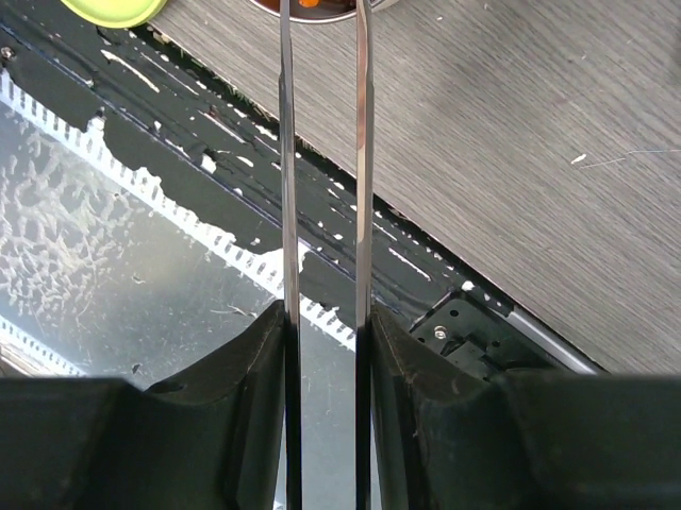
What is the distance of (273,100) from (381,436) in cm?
23.8

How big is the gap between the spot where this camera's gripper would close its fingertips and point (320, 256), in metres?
0.183

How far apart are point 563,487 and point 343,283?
1.012ft

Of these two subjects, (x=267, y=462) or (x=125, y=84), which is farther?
(x=125, y=84)

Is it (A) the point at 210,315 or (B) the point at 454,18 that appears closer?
(B) the point at 454,18

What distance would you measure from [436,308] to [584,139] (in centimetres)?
15.1

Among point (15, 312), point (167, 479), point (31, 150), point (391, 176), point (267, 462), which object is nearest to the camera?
point (167, 479)

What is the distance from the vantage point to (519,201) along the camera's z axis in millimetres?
261

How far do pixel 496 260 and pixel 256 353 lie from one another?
23.3 cm

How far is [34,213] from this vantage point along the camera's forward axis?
41.7cm

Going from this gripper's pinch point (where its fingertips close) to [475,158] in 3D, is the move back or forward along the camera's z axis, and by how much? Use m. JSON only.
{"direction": "forward", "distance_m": 0.107}

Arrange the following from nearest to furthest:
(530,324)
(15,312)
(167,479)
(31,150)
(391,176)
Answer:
(167,479) < (391,176) < (530,324) < (31,150) < (15,312)

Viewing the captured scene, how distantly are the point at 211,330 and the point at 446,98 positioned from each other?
0.312 m

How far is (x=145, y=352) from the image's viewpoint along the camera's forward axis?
483 mm

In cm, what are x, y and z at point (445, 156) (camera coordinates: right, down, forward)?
(6.9, -6.5, 26.2)

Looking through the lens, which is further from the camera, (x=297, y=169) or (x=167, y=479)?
(x=297, y=169)

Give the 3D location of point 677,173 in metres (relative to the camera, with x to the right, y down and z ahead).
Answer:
(0.187, -0.047, 0.226)

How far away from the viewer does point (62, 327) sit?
51.5cm

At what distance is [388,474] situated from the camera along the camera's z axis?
0.088 meters

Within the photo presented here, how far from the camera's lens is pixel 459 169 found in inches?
10.35

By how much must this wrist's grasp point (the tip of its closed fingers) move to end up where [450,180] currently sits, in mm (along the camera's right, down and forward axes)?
(77, -69, 119)

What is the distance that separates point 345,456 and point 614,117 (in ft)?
1.343

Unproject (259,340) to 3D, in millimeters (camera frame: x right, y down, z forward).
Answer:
(-19, 20, 103)

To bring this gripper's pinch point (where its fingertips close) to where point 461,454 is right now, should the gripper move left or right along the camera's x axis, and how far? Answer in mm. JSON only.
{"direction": "right", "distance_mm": 17}

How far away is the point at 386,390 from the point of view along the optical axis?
3.48 inches

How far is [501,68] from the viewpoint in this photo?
8.92 inches

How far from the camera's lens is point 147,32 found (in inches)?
11.09
